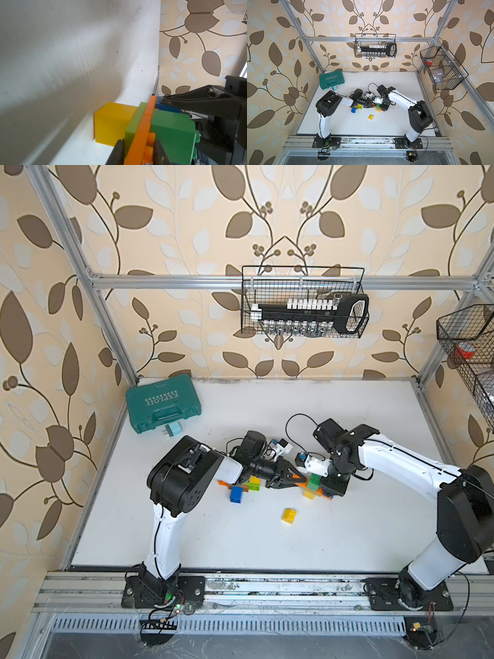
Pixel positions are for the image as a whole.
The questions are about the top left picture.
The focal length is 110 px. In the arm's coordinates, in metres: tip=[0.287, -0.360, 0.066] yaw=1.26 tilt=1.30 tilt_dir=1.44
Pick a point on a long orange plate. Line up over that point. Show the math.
Long orange plate: at (139, 138)
Where the gripper would land: (87, 133)
Error right in the image ≈ -0.010 m, after correcting for the viewing angle (in raw pixels, the point is right of the landing spot)
Error up in the image ≈ 0.017 m, after correcting for the viewing angle (in raw pixels, the point is below the landing spot)
Image right, in the arm's axes = (cos(yaw), sin(yaw)) = (cos(1.26), sin(1.26)) = (0.306, 0.952)
Image up, in the arm's axes = (-sin(yaw), cos(yaw)) = (-0.952, 0.306)
Move = error right × image right + error up × image up = -0.010 × (0.306, 0.952) + 0.017 × (-0.952, 0.306) = (-0.019, -0.004) m
Goal = tip + move = (0.287, -0.360) + (-0.019, -0.004) = (0.268, -0.364) m
Distance to move = √((-0.019)² + (-0.004)²) = 0.019 m
Lined up already (within 0.02 m)? 0.019 < 0.02, so yes
